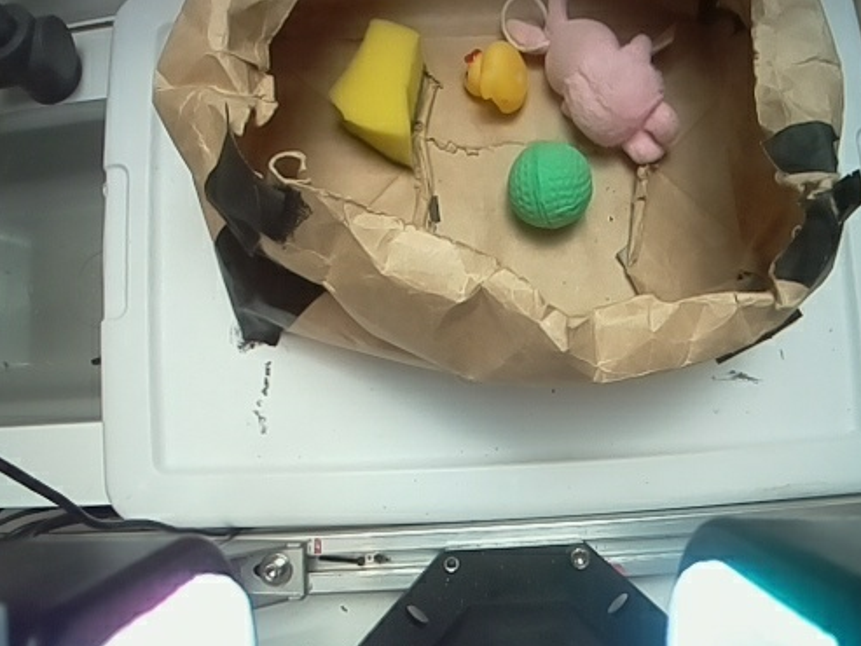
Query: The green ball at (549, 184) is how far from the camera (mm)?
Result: 258 millimeters
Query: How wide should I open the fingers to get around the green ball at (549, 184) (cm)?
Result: 3.9 centimeters
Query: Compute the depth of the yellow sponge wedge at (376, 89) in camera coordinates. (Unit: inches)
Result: 10.5 inches
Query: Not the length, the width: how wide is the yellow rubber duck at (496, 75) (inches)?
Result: 1.2 inches
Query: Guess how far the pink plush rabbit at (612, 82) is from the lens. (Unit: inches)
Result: 10.2 inches
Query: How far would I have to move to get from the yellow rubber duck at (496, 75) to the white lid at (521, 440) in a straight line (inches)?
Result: 6.9 inches
